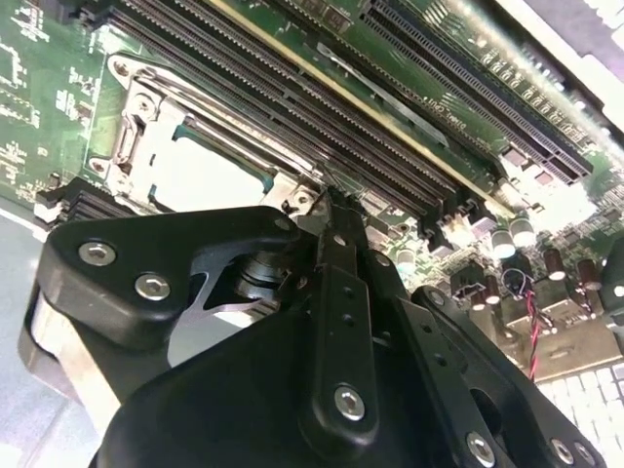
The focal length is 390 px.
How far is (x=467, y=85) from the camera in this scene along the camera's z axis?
11.1cm

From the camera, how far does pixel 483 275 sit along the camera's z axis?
173 mm

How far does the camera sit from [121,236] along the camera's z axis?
0.077 meters

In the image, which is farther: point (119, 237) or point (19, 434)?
point (19, 434)

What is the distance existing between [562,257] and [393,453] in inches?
5.45

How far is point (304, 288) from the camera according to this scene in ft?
0.337

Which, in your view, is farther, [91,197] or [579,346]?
[91,197]

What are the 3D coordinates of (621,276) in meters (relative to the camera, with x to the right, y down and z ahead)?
(0.126, 0.018, 0.155)

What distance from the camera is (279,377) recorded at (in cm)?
6.9

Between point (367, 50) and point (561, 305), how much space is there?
5.19 inches

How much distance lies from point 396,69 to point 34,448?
0.680ft

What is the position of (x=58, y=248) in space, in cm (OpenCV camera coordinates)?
(-4.4, 0.3, 6.7)

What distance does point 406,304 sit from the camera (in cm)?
9.7

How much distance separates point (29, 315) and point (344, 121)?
10.5 cm

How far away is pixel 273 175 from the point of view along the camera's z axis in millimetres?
154

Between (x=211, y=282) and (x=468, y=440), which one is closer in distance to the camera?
(x=468, y=440)

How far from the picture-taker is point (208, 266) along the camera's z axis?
0.308 ft

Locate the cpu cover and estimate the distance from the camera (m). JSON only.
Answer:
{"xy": [132, 146], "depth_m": 0.157}
